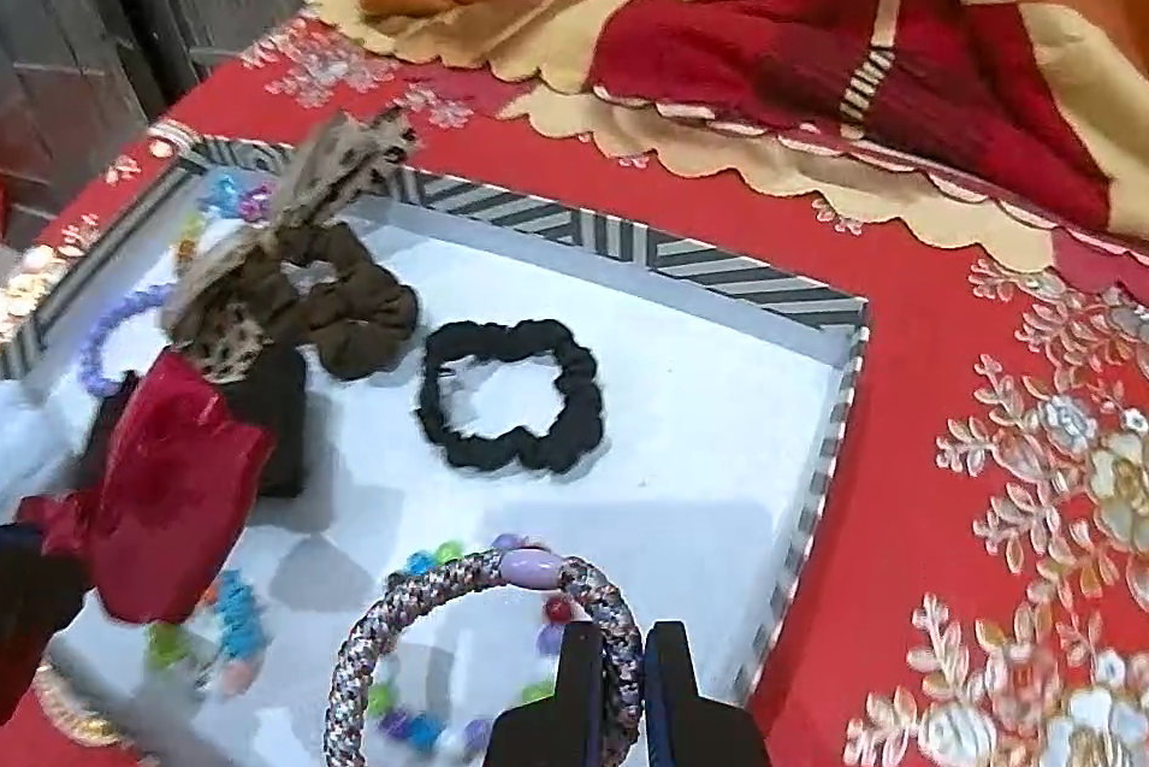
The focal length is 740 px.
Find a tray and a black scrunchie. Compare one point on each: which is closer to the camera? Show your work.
Tray: pixel (729, 360), depth ≈ 26.3 cm
Black scrunchie: pixel (575, 431), depth ≈ 23.9 cm
Compare the depths: 23.9 < 26.3
Closer to the camera: black scrunchie
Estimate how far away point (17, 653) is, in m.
0.13
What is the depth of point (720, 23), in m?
0.34
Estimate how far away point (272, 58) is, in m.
0.41
